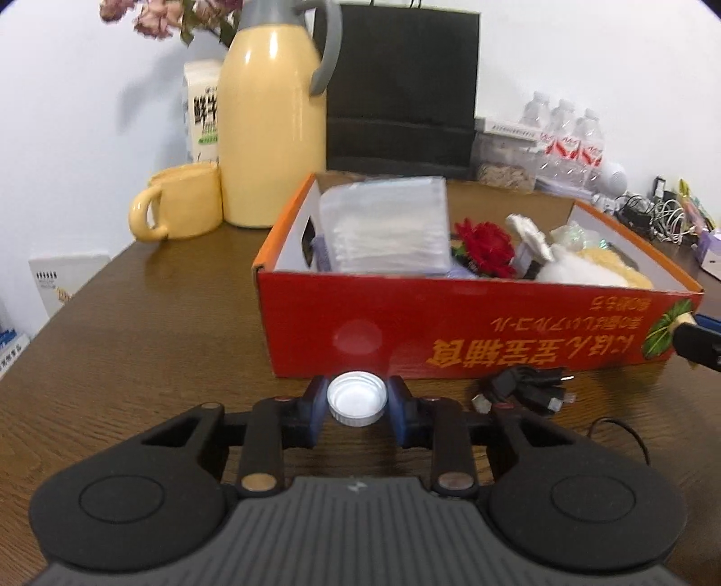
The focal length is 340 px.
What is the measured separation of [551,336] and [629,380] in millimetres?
97

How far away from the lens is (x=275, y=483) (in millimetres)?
59

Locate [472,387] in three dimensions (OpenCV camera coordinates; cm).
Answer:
(6.7, 5.1, 18.6)

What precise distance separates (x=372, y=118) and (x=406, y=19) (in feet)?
0.59

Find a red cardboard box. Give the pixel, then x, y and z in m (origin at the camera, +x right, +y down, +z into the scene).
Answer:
(451, 333), at (0.048, 0.017, 0.169)

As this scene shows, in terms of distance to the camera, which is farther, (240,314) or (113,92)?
(113,92)

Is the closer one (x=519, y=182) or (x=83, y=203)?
(x=519, y=182)

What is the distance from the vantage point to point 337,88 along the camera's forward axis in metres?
0.44

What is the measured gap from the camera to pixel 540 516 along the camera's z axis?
0.04m

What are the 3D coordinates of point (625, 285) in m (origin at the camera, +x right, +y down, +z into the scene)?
(0.192, -0.012, 0.187)

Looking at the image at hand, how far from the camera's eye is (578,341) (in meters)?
0.18

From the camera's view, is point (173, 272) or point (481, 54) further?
point (481, 54)

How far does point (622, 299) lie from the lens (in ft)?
0.52

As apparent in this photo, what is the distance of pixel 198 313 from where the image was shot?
9.66 inches

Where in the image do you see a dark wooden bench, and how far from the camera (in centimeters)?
(135, 325), 22.8 centimeters

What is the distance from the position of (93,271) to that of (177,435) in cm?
94.0

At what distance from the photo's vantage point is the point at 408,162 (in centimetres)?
48.9

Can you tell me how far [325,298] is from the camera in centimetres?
15.6

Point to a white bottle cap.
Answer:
(357, 399)

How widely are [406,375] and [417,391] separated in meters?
0.01
